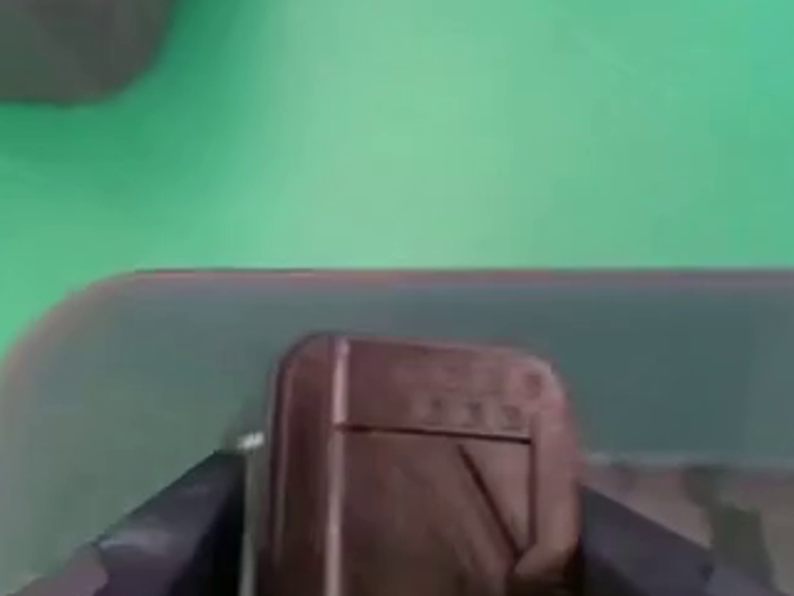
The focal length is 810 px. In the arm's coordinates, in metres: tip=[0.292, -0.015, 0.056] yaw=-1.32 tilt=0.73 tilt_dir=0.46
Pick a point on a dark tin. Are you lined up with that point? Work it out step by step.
Dark tin: pixel (410, 555)
Going straight down, the gripper lands at: (353, 494)
Gap right in the picture ≈ 0.008 m
Gap up in the picture ≈ -0.011 m
Picture right, in the arm's axes = (cos(yaw), sin(yaw)) = (cos(-1.32), sin(-1.32)) = (0.248, -0.969)
Picture up, in the arm's axes = (-sin(yaw), cos(yaw)) = (0.969, 0.248)
Move = gap right · picture right + gap up · picture up = 0.008 · (0.248, -0.969) + (-0.011) · (0.969, 0.248) = (-0.009, -0.010) m
Target = tip + move = (0.292, -0.015) + (-0.009, -0.010) = (0.283, -0.025) m
Distance to move = √((-0.009)² + (-0.010)²) = 0.013 m
Lined up (within 0.02 m)? 0.013 < 0.02, so yes
